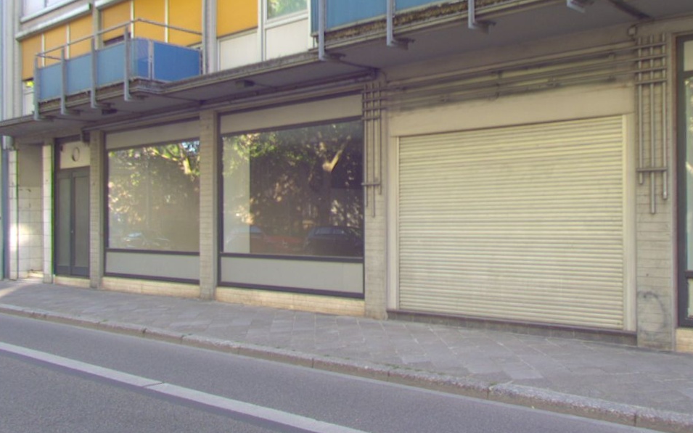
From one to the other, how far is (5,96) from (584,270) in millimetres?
16003

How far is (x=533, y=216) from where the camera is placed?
29.5 ft

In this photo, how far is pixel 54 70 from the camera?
46.7ft

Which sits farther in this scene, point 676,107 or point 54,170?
point 54,170

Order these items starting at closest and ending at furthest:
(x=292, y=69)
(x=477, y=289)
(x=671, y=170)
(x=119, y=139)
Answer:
(x=671, y=170) → (x=477, y=289) → (x=292, y=69) → (x=119, y=139)

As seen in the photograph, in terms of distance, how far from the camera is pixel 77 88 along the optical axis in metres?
13.6

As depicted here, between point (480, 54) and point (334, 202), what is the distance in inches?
483

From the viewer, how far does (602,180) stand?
27.5 ft

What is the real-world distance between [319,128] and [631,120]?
5373mm

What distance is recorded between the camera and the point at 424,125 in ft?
33.1

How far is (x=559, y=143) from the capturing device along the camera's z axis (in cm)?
877

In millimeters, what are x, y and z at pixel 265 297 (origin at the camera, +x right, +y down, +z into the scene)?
(-1372, 1328, 12258)

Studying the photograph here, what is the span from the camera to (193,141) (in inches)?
536

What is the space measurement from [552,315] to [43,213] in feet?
42.9

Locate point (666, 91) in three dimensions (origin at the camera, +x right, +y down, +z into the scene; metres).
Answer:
(3.47, -1.32, 7.82)

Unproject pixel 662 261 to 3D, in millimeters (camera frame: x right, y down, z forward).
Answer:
(3426, 474, 7831)

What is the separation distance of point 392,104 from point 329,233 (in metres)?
11.0

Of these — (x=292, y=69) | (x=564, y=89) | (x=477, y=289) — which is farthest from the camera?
(x=292, y=69)

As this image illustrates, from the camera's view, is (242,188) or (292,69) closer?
(292,69)

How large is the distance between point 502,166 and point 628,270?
2.02 meters

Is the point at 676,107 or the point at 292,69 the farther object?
the point at 292,69

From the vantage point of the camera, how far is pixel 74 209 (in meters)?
16.7

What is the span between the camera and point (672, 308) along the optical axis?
7.75m
